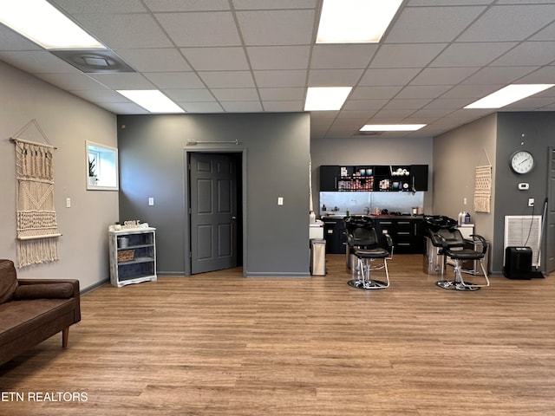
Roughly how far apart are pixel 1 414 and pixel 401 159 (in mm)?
8188

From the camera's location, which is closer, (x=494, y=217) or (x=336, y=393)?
(x=336, y=393)

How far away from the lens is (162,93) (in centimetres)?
441

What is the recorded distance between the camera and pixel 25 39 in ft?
9.42

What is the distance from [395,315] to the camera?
12.3 feet

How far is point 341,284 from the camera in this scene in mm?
5031

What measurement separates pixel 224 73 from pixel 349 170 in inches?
200

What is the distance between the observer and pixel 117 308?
3.98m

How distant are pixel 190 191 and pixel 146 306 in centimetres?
220

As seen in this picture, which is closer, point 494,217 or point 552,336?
point 552,336

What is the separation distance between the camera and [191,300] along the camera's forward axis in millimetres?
4312

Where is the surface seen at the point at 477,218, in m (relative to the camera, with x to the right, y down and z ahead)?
(3.71, 0.20, 5.98)

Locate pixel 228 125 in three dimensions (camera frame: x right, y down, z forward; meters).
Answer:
(-0.84, -1.42, 5.51)

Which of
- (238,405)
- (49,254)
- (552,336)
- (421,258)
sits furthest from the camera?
(421,258)

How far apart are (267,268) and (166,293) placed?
1.69m

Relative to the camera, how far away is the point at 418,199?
816 cm

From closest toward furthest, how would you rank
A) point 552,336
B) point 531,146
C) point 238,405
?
1. point 238,405
2. point 552,336
3. point 531,146

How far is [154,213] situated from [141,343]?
9.62 ft

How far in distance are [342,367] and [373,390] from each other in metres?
0.33

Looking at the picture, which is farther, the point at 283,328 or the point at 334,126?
the point at 334,126

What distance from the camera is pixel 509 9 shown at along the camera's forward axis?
96.8 inches

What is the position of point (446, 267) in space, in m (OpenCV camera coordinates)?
(3.18, 1.12, 6.07)

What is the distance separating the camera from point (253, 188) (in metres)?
5.52
